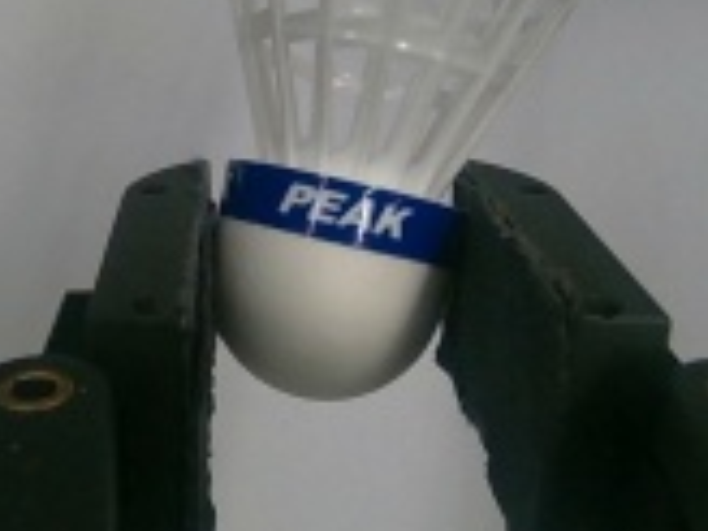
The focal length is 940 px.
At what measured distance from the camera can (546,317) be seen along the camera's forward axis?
0.08 metres

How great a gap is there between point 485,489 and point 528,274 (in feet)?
0.49

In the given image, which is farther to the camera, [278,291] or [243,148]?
[243,148]

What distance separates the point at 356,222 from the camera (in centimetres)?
8.9

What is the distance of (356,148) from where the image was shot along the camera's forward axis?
8.8 cm

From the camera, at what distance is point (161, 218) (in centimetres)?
9.2

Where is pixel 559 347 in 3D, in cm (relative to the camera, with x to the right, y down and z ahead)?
(1.6, 0.6, 7.7)

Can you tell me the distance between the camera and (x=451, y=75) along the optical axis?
0.285 feet

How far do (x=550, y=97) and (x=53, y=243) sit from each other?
14.1cm

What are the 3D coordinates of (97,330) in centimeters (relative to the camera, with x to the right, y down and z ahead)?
(-2.0, 0.5, 7.3)

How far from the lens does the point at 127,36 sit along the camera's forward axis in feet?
0.85

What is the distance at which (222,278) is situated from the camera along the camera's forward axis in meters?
0.10

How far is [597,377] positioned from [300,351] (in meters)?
0.03

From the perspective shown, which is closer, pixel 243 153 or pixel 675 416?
pixel 675 416

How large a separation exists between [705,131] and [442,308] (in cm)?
19.0

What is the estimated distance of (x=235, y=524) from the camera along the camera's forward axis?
215 mm

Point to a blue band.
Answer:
[338,209]
